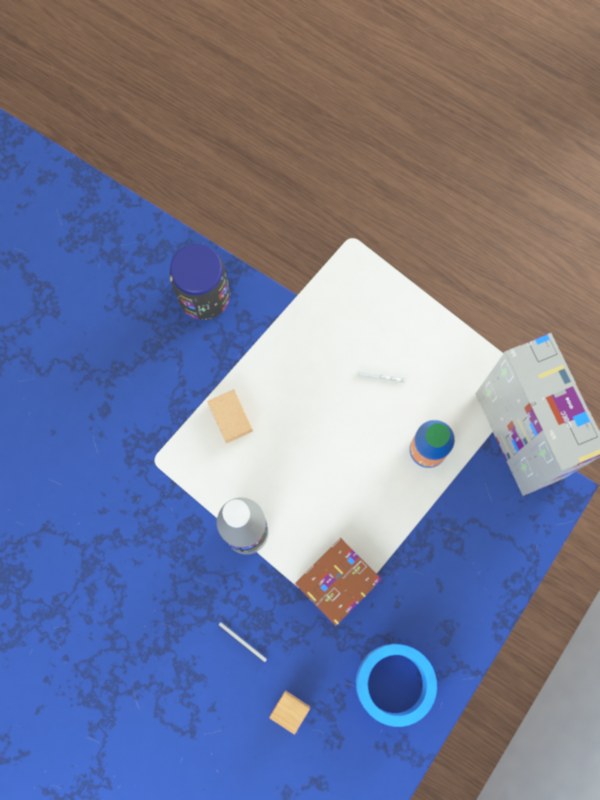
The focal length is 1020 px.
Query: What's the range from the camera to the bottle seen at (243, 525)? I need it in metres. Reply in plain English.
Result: The depth at the bottle seen at (243, 525) is 1.19 metres.
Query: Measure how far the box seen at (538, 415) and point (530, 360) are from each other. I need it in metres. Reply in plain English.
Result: The distance of the box seen at (538, 415) from point (530, 360) is about 0.07 metres.
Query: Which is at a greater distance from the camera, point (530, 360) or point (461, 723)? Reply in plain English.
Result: Of point (530, 360) and point (461, 723), the camera is farther from point (461, 723).
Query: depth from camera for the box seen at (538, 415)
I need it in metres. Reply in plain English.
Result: The camera is separated from the box seen at (538, 415) by 1.20 metres.
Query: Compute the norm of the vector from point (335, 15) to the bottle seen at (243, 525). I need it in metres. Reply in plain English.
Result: As the crow flies, point (335, 15) to the bottle seen at (243, 525) is 1.52 metres.
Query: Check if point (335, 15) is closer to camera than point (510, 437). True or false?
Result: False.
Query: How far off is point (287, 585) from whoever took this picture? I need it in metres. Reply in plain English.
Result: From the lens, point (287, 585) is about 1.38 metres away.
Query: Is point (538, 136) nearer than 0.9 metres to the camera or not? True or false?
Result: False.
